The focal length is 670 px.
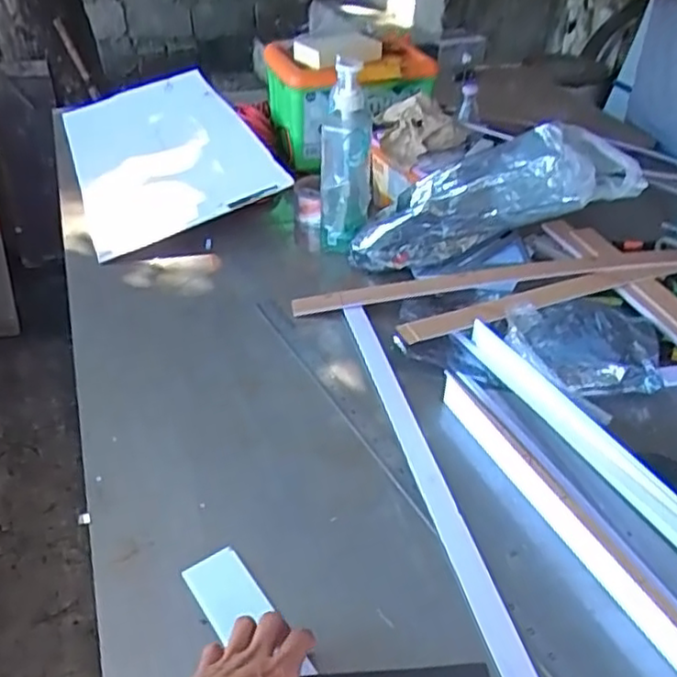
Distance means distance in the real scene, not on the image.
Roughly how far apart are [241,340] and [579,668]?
55.5 cm

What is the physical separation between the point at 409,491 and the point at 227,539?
19.6cm

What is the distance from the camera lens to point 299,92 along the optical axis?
3.986 ft

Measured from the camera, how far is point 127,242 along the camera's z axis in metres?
1.091

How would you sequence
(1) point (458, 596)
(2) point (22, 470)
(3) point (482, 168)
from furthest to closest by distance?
(2) point (22, 470) → (3) point (482, 168) → (1) point (458, 596)

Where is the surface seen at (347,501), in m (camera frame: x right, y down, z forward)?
(0.009, 0.169, 0.696)

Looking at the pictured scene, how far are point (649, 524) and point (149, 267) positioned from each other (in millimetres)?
768

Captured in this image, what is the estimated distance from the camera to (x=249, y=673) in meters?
0.473

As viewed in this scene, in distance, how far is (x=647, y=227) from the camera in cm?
124.8

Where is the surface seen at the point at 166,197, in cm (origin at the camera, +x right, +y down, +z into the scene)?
(-29.1, -23.9, 114.0)

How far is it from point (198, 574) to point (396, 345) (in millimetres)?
382

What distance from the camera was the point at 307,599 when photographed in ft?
1.991

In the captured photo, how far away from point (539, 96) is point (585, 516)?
130.0 centimetres

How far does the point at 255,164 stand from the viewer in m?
1.101

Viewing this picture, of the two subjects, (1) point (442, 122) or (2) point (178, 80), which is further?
(2) point (178, 80)

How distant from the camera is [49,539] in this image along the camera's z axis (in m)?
1.541

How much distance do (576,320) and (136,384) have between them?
0.589 m

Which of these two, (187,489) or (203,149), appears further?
(203,149)

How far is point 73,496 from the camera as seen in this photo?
1.613 metres

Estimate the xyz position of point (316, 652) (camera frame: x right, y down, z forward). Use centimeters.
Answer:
(-1.9, 26.4, 56.5)

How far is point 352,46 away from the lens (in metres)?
1.237

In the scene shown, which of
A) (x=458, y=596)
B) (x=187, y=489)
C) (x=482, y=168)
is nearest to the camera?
(x=458, y=596)

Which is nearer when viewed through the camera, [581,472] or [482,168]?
[581,472]
